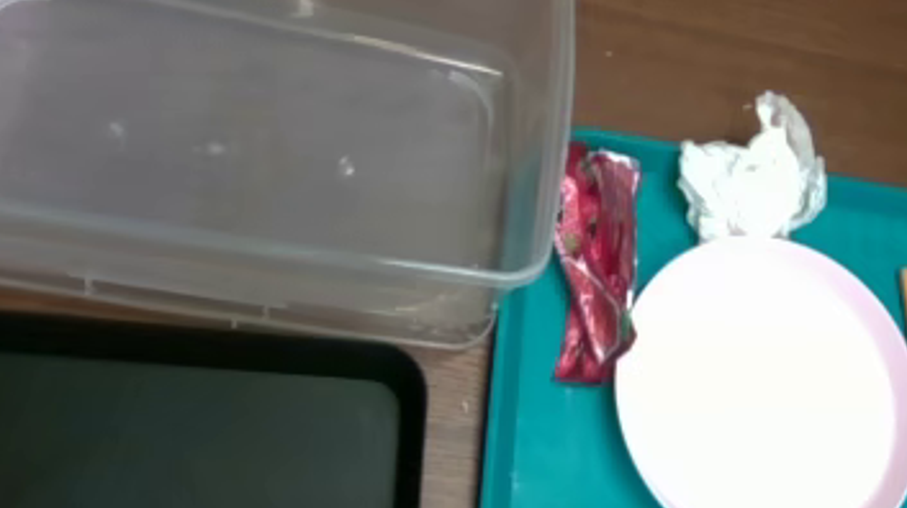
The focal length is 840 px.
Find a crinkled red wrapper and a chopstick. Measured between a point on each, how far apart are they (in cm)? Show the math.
Crinkled red wrapper: pixel (602, 175), depth ≈ 46.6 cm
Chopstick: pixel (905, 278), depth ≈ 52.3 cm
Offset across the image ≈ 20.0 cm
Depth offset = 52.3 - 46.6 = 5.7 cm
Distance = √(offset across the image² + depth offset²) = √(20.0² + 5.7²) = 20.8 cm
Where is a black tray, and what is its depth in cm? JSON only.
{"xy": [32, 465], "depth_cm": 38.1}
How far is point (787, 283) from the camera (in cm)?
49.4
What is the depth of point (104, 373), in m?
0.399
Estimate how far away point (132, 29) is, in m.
0.448
